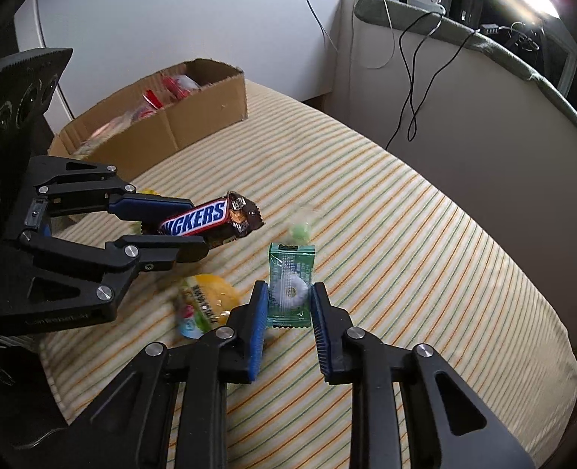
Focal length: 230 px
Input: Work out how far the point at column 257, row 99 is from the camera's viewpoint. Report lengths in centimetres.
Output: 28.8 centimeters.
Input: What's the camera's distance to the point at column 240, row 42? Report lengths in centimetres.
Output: 31.7 centimeters.
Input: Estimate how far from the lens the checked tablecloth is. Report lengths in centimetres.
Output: I can't spot any checked tablecloth.
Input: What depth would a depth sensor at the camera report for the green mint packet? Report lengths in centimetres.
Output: 11.8 centimeters.
